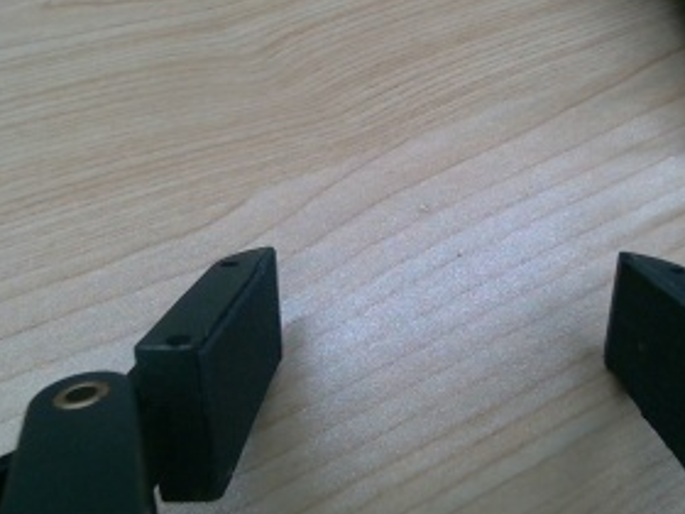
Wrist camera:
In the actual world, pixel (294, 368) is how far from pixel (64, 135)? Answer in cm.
8.9 centimetres
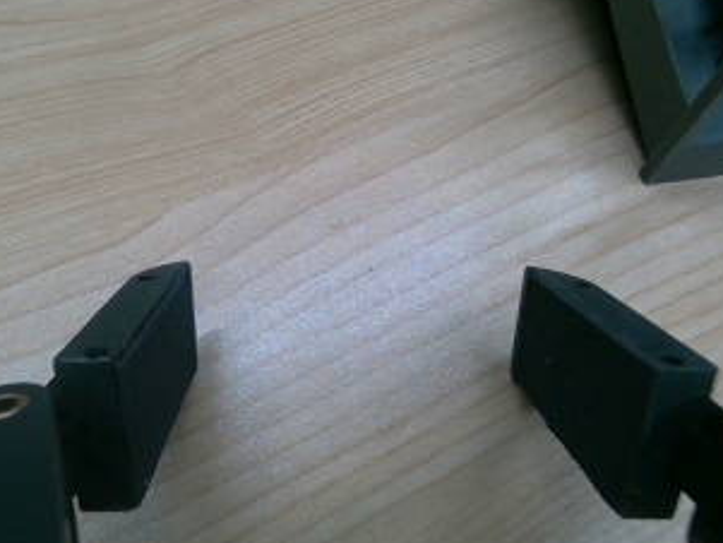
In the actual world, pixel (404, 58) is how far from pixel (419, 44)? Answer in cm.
0.8 centimetres
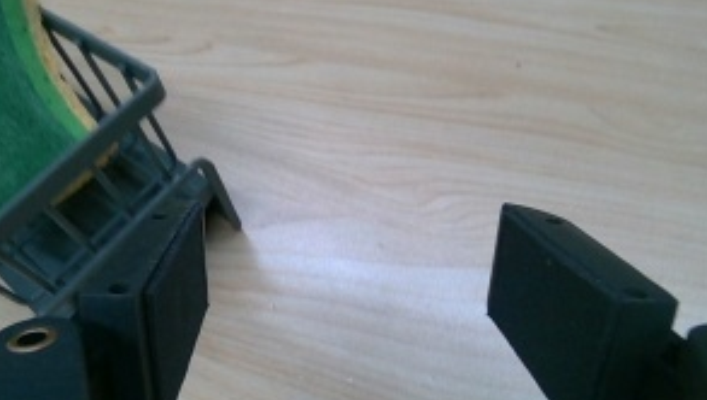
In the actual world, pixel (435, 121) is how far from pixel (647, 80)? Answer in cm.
10.9 centimetres
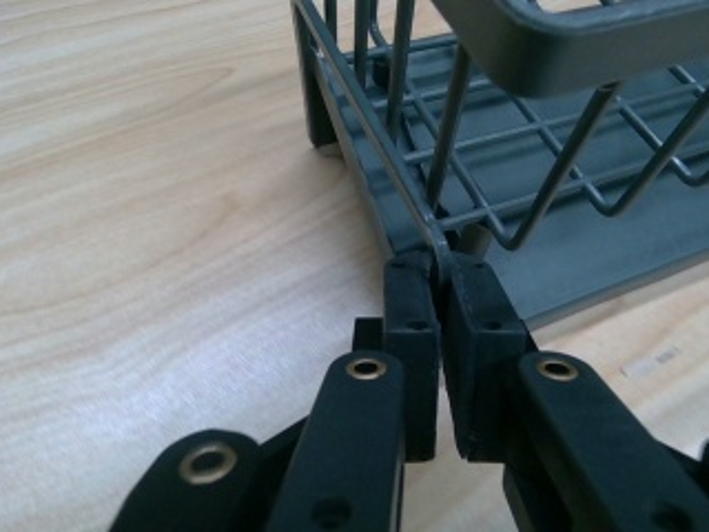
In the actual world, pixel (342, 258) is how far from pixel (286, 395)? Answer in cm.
4.6 centimetres
